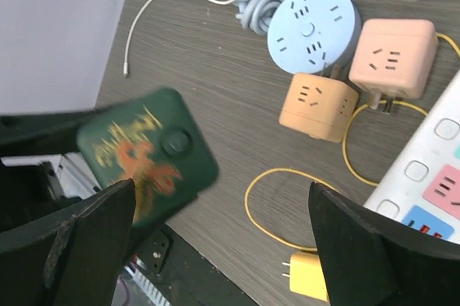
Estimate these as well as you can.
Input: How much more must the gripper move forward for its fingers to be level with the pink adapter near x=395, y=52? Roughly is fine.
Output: For the fingertips to be even with the pink adapter near x=395, y=52, the arm must advance 15 centimetres.
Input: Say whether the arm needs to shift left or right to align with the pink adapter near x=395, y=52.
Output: Horizontally, the pink adapter near x=395, y=52 is offset from the gripper to the right.
